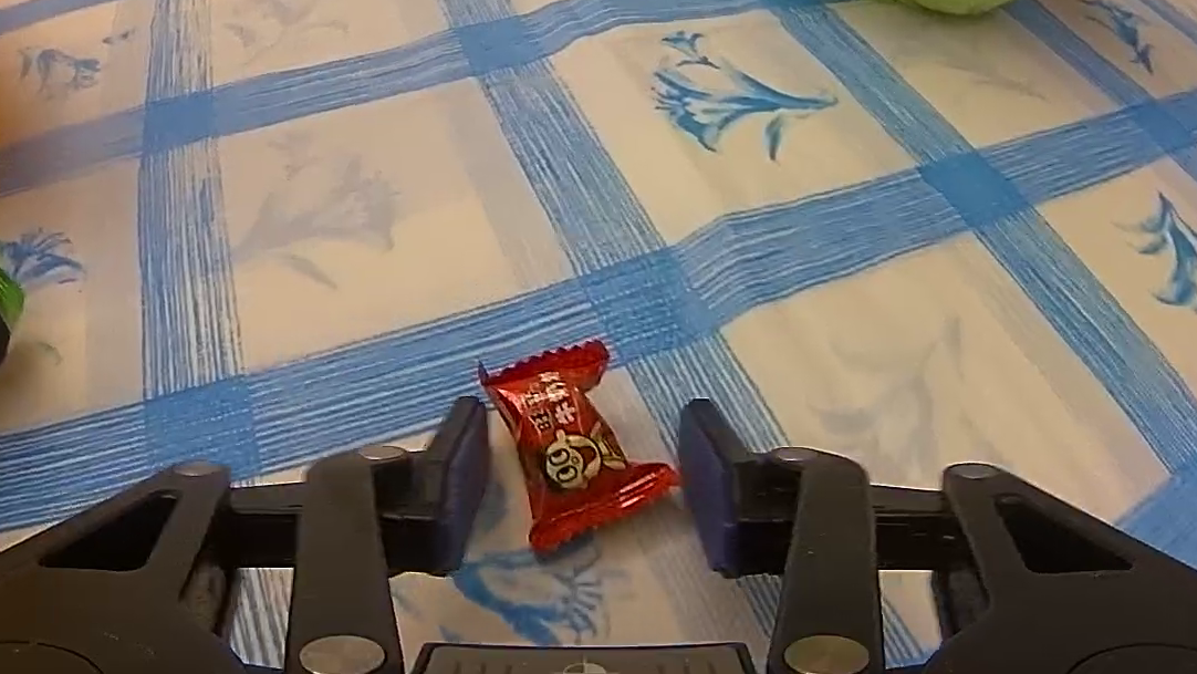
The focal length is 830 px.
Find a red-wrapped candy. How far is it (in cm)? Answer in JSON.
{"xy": [582, 480], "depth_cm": 15.2}
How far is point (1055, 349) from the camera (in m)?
0.186
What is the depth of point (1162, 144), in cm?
25.1
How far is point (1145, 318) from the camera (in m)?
0.193
